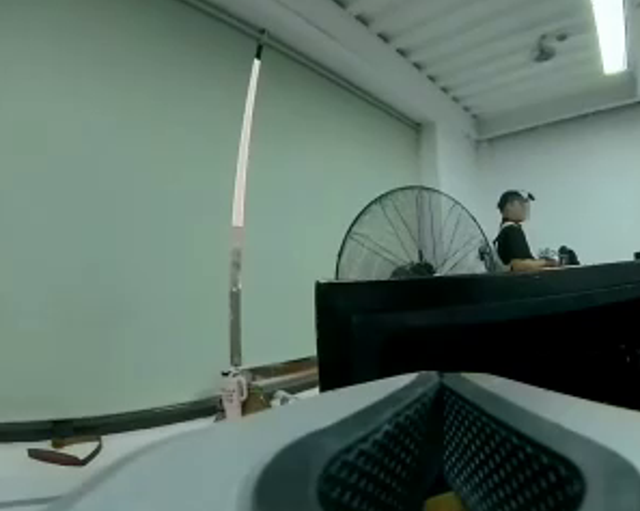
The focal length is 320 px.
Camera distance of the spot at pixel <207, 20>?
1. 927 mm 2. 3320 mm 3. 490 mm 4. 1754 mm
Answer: 4. 1754 mm
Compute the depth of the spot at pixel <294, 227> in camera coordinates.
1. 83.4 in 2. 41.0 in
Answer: 1. 83.4 in
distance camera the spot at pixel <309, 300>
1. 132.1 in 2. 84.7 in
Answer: 2. 84.7 in
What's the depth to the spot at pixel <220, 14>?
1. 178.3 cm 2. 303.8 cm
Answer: 1. 178.3 cm
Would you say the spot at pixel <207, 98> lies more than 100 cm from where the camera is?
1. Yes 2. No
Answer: 1. Yes
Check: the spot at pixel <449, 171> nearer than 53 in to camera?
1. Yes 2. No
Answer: 2. No
